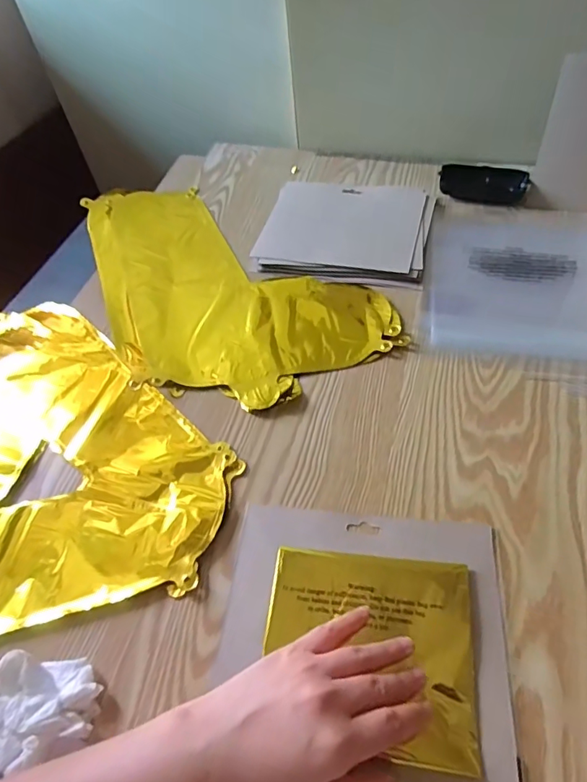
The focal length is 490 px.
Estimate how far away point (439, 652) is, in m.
0.33
